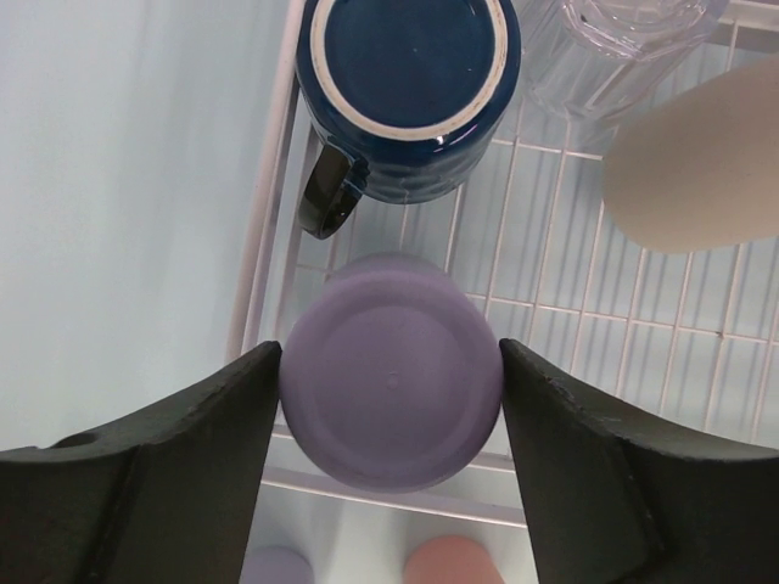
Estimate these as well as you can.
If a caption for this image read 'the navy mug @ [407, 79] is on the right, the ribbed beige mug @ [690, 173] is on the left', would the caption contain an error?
yes
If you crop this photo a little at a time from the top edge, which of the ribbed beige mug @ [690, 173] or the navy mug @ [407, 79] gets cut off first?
the navy mug
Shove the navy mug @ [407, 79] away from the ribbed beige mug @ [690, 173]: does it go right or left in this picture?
left
